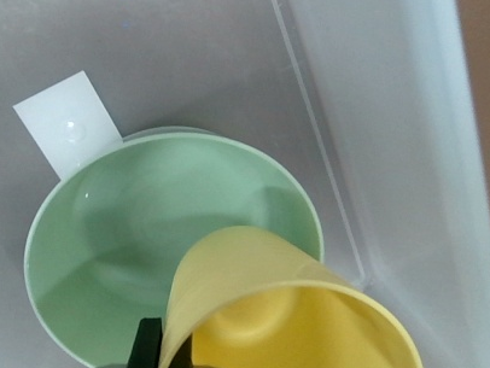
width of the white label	3.5 cm.
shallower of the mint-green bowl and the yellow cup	The yellow cup.
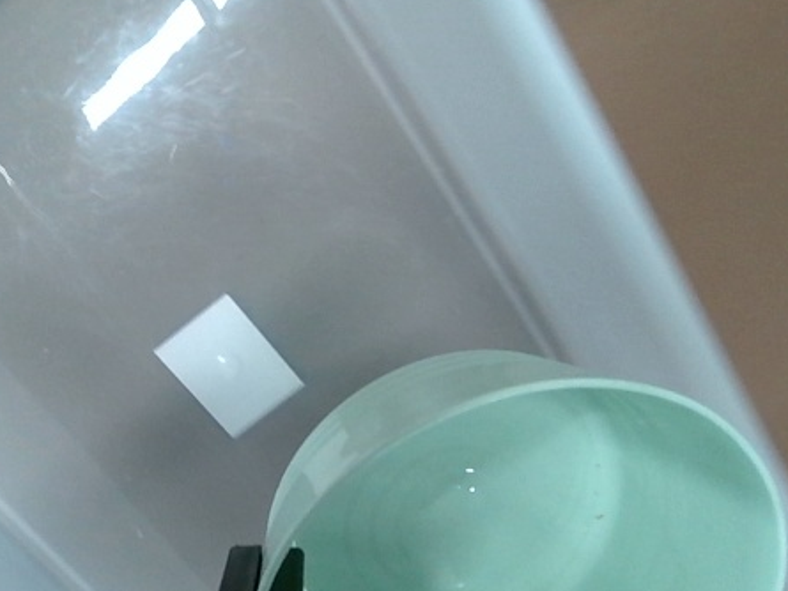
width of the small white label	4.7 cm.
